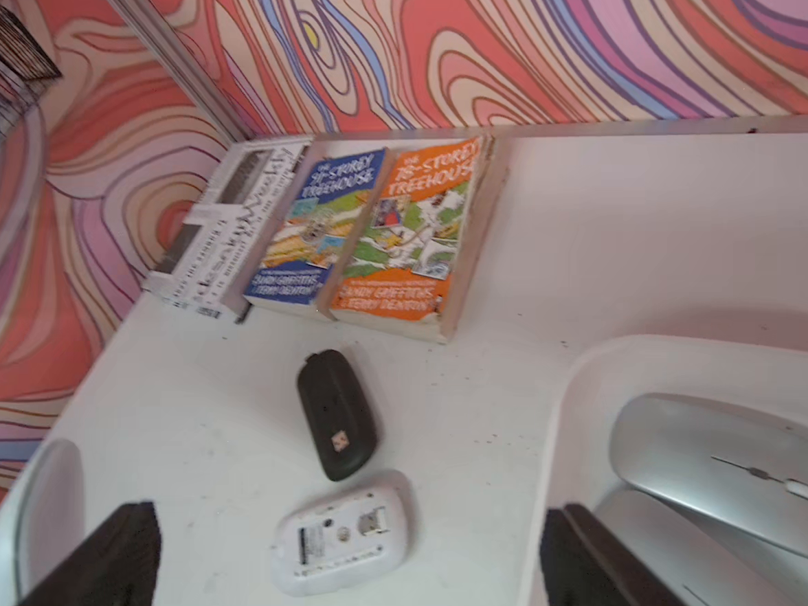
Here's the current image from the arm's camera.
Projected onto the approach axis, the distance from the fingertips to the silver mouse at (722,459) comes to 13.3 cm.
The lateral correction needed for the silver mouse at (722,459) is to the right.
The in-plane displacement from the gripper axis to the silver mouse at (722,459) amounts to 21.0 cm right and 12.5 cm down.
